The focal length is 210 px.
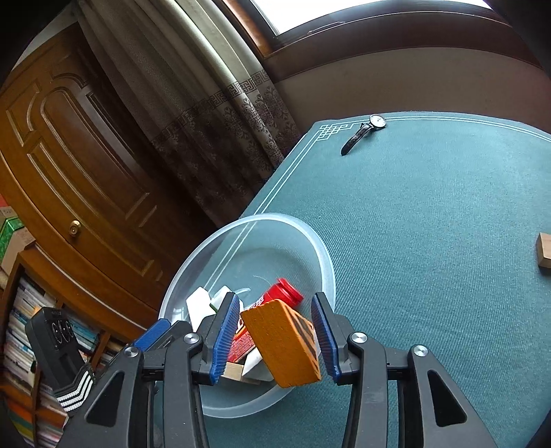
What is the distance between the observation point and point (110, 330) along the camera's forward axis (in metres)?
0.65

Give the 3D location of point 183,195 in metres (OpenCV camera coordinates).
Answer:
(-0.507, -0.252, 1.046)

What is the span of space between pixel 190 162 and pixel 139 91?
40.4 cm

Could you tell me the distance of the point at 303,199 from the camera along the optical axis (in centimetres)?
28.7

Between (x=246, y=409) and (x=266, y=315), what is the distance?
0.266 ft

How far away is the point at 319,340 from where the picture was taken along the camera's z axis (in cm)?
9.6

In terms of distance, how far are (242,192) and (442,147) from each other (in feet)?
2.61

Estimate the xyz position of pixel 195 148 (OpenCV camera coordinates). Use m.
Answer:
(-0.337, -0.387, 0.766)

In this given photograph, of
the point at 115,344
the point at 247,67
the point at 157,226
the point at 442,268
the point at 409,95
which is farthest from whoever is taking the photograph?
the point at 157,226

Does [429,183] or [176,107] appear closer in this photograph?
[429,183]

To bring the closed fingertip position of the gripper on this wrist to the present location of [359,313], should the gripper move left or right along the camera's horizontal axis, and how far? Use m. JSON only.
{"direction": "right", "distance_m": 0.067}

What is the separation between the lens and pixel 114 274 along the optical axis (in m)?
0.80

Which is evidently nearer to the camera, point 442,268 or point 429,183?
point 442,268

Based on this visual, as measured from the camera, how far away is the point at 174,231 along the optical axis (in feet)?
3.41

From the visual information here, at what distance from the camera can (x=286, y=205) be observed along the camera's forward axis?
11.66 inches

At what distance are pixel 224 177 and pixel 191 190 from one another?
0.20 metres

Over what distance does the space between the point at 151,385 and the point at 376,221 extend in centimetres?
22.5

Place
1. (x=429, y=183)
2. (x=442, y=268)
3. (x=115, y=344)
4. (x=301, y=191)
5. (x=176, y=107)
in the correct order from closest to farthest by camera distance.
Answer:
1. (x=442, y=268)
2. (x=429, y=183)
3. (x=301, y=191)
4. (x=176, y=107)
5. (x=115, y=344)

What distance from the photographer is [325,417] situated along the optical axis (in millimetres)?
115

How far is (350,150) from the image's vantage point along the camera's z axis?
30.1cm

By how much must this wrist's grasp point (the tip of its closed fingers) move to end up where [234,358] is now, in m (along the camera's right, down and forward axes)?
(-0.038, 0.064, 0.030)

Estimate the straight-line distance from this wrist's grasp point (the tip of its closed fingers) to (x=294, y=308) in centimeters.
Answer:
6.0

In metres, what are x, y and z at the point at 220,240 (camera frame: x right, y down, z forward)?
(-0.076, -0.002, 0.283)

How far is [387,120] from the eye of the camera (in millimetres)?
310

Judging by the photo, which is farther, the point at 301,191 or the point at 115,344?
the point at 115,344

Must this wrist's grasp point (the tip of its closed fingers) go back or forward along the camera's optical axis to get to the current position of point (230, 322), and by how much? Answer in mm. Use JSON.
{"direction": "back", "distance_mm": 27}

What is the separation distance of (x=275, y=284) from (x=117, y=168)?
1033 mm
